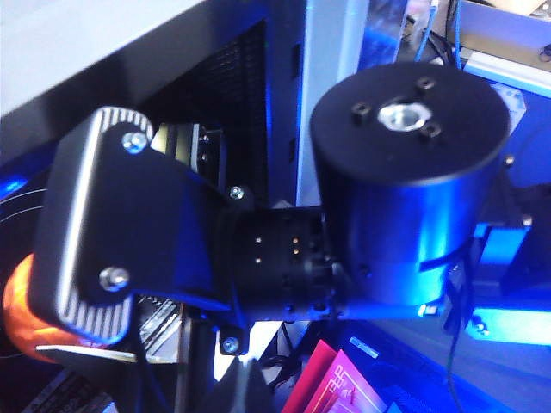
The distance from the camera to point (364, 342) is 66.0 centimetres.
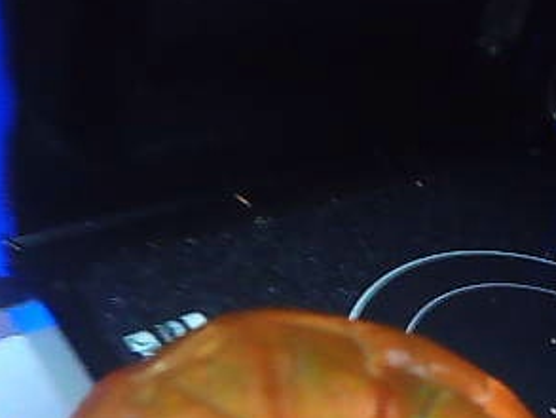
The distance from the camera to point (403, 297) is 32.4 centimetres.
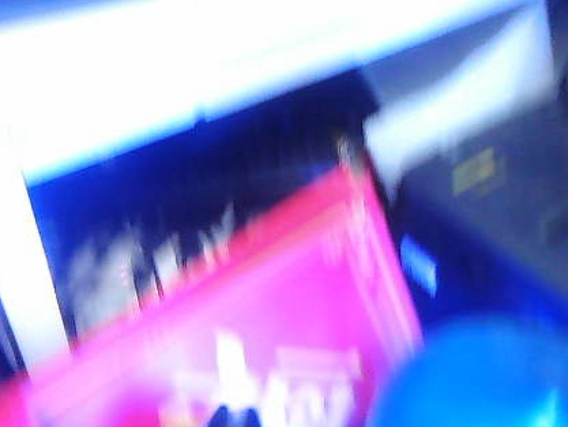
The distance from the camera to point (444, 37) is 70.6 centimetres.
